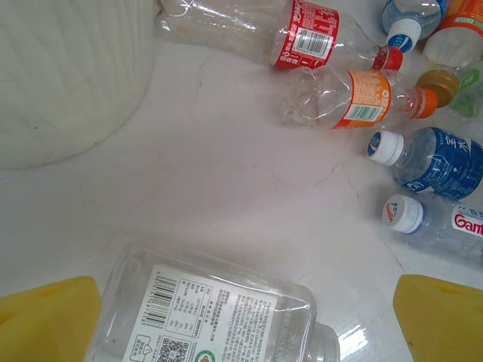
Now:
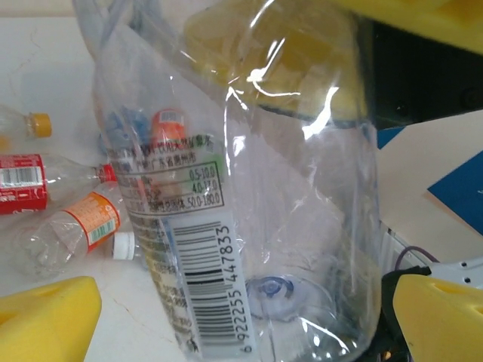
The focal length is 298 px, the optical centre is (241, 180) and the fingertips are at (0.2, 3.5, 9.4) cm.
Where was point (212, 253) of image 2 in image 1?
out of view
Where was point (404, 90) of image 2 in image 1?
out of view
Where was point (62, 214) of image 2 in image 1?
[343, 70]
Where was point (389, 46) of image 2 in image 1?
out of view
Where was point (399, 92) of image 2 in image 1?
out of view
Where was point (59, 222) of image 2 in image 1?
[337, 75]
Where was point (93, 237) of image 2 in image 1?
[352, 113]
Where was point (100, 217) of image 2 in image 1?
[373, 97]
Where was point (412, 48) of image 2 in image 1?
out of view
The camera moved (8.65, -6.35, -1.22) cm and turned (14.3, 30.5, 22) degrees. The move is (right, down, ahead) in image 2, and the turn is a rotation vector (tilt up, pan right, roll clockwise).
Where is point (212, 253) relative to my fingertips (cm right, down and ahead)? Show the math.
In image 1: out of view, so can't triangulate
Estimated depth ≈ 8.8 cm
Right of the camera = (x − centre x) × depth / focal length = (212 − 241) × 8.8 / 298 = -0.9 cm
Down from the camera = (y − centre y) × depth / focal length = (253 − 180) × 8.8 / 298 = 2.2 cm
Offset = (right, down, depth) − fingertips = (-0.9, 2.2, 8.8) − (0.2, 3.5, 9.4) = (-1.1, -1.3, -0.6) cm
Would the fingertips close on that exact spot? maybe
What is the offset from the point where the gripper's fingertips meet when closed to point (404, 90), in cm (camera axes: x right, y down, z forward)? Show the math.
In image 1: out of view, so can't triangulate
Estimated depth ≈ 10.8 cm
Right of the camera = (x − centre x) × depth / focal length = (404 − 241) × 10.8 / 298 = 5.9 cm
Down from the camera = (y − centre y) × depth / focal length = (90 − 180) × 10.8 / 298 = -3.3 cm
Offset = (right, down, depth) − fingertips = (5.9, -3.3, 10.8) − (0.2, 3.5, 9.4) = (5.7, -6.8, 1.4) cm
Would the fingertips close on that exact spot? no
